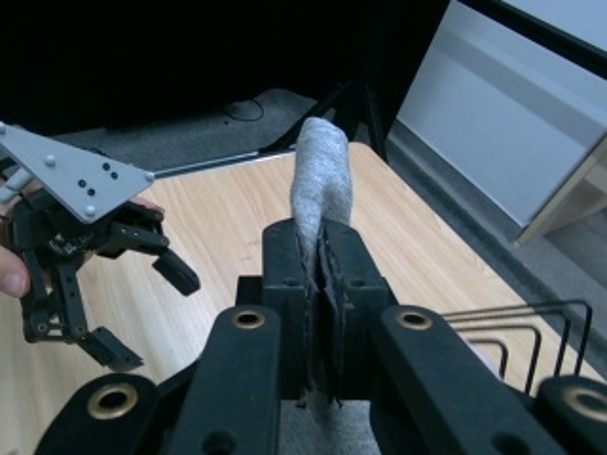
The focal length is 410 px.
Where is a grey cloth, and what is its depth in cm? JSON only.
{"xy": [321, 179], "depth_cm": 11.7}
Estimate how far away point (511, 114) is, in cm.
138.4
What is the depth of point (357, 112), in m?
1.599
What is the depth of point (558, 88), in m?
1.230
